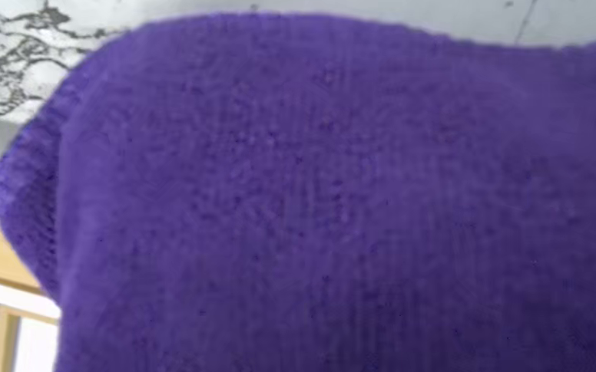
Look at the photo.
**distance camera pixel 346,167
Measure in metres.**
~0.080 metres

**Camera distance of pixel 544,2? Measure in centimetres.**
~10.2 centimetres

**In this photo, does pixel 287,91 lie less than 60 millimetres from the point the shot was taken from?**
no

